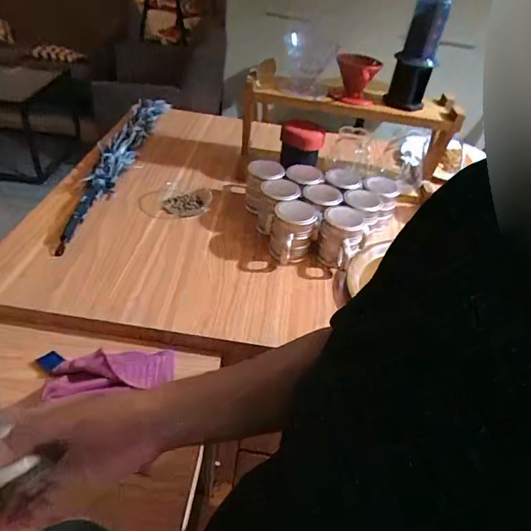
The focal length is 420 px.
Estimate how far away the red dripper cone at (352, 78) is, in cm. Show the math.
Edge pixels: (361, 54), (350, 104)
True size ≈ 10.2 cm
Size in the image = √((361 − 350)² + (104 − 54)²) = 51 px
Distance = focal length × true size / size in the image = 420 × 10.2 / 51 = 84.0 cm
